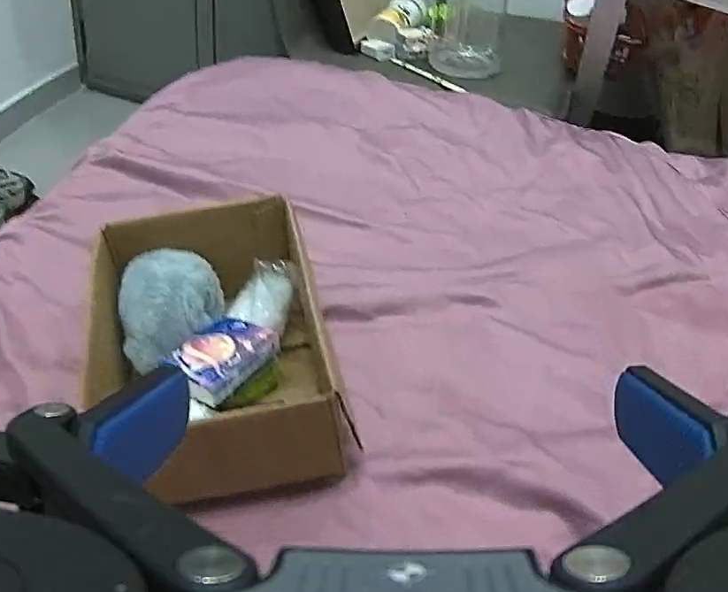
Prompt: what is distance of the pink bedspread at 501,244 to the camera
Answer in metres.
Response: roughly 0.605 metres

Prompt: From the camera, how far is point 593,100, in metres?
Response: roughly 0.957 metres

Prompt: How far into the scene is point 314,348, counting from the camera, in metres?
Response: roughly 0.447 metres

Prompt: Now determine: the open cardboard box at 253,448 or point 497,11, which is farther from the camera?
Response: point 497,11

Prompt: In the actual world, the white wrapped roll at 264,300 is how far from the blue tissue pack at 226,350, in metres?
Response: roughly 0.057 metres

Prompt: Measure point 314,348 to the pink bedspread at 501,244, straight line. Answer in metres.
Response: roughly 0.241 metres

